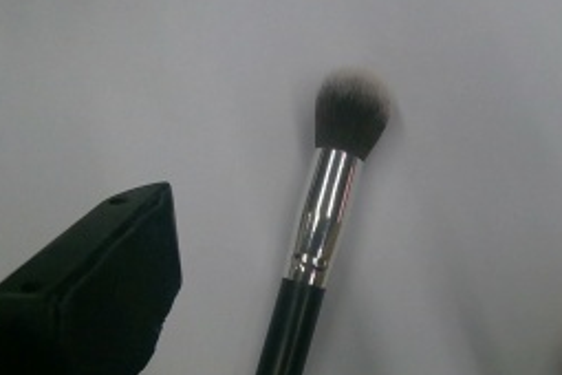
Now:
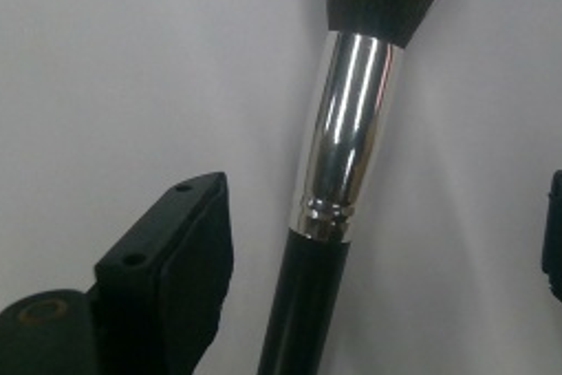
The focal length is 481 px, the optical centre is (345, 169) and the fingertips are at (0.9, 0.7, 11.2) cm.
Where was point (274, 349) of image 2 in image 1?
[265, 372]
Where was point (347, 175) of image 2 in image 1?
[324, 238]
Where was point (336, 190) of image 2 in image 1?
[316, 249]
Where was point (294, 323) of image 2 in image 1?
[282, 349]
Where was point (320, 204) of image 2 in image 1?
[305, 259]
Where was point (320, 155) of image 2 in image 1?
[306, 225]
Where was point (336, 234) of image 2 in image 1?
[316, 280]
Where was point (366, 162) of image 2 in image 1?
[338, 230]
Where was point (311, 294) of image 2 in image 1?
[296, 326]
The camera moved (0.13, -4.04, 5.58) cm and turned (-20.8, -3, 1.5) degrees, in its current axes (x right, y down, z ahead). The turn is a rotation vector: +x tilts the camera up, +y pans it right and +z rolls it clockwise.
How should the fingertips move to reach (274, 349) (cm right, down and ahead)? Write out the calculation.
In image 1: (265, 372)
Lens distortion: small
With the camera's turn undone = (265, 372) rotated by (20.8, 3, -1.5) degrees = (299, 187)
Parallax in y = 187 − 349 = -162 px
Pixels from centre = 187 − 169 = 18 px
Depth = (focal length × move down − pixels from centre × move ahead) / parallax = (481 × (-4.04) − 18 × 5.58) / (-162) = (-1943.24 − 100.44) / (-162) = -2043.68 / (-162) = 12.6 cm
Right of the camera = (x − centre x) × depth / focal length = (274 − 345) × 12.6 / 481 = -1.9 cm
Down from the camera = (y − centre y) × depth / focal length = (349 − 169) × 12.6 / 481 = 4.7 cm
Offset = (right, down, depth) − fingertips = (-1.9, 4.7, 12.6) − (0.9, 0.7, 11.2) = (-2.8, 4.0, 1.4) cm
Between the fingers? no
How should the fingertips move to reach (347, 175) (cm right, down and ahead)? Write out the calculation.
In image 1: (324, 238)
Lens distortion: small
With the camera's turn undone = (324, 238) rotated by (20.8, 3, -1.5) degrees = (349, 61)
Parallax in y = 61 − 175 = -114 px
Pixels from centre = 61 − 169 = -108 px
Depth = (focal length × move down − pixels from centre × move ahead) / parallax = (481 × (-4.04) − (-108) × 5.58) / (-114) = (-1943.24 − (-602.64)) / (-114) = -1340.6 / (-114) = 11.8 cm
Right of the camera = (x − centre x) × depth / focal length = (347 − 345) × 11.8 / 481 = 0.0 cm
Down from the camera = (y − centre y) × depth / focal length = (175 − 169) × 11.8 / 481 = 0.1 cm
Offset = (right, down, depth) − fingertips = (0.0, 0.1, 11.8) − (0.9, 0.7, 11.2) = (-0.9, -0.6, 0.6) cm
Between the fingers? maybe
